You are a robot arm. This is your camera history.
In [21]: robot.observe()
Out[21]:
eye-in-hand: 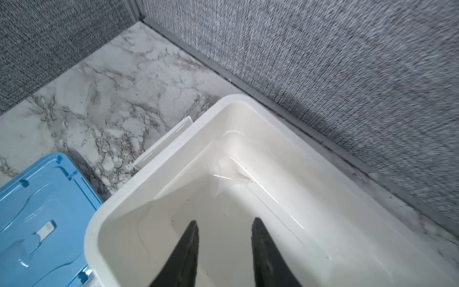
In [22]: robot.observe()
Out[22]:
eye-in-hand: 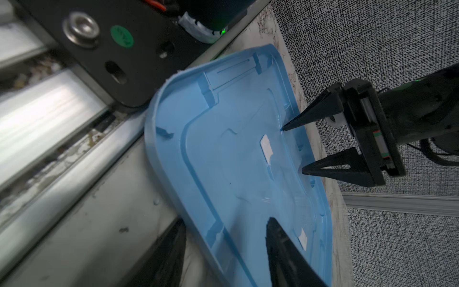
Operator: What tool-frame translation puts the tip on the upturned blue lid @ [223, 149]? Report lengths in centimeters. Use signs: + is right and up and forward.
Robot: +0.2, +2.4, +4.7
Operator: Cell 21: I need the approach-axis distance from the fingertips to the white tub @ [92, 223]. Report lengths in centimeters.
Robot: 4.4
